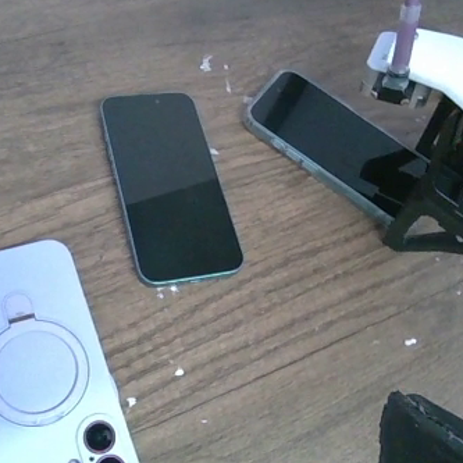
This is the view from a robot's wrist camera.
(1) Would a 200 millimeters advance of the TCP along its approach vector fall short of the glossy phone at column 295, row 116?
A: No
B: Yes
Solution: B
(2) Does the glossy phone at column 295, row 116 appear on the left or right relative to the tool tip?
A: left
B: right
Solution: B
